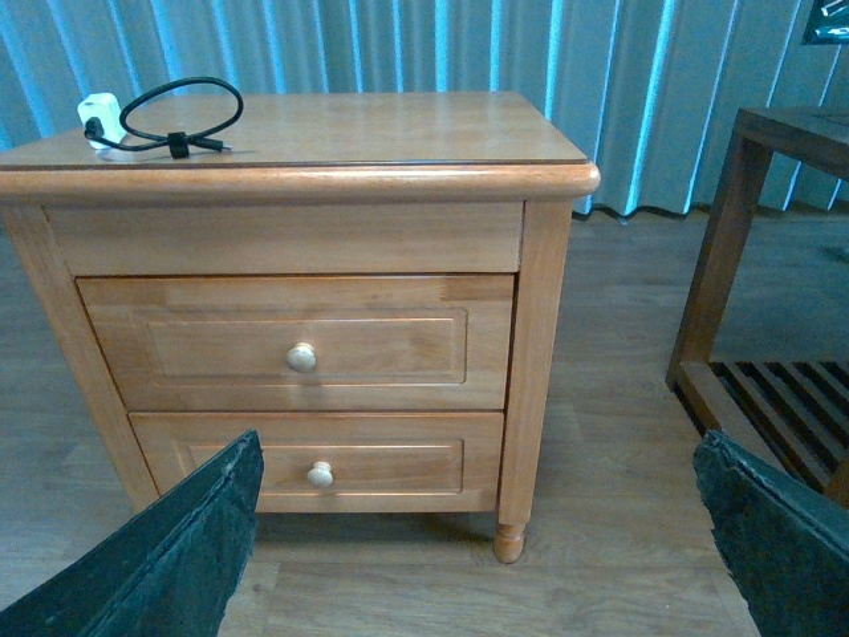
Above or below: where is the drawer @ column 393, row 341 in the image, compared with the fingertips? above
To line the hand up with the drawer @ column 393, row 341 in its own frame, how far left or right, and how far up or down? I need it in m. left by 0.037; down by 0.175
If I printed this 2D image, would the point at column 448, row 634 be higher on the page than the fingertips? no
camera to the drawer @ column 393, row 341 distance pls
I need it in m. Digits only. 0.463
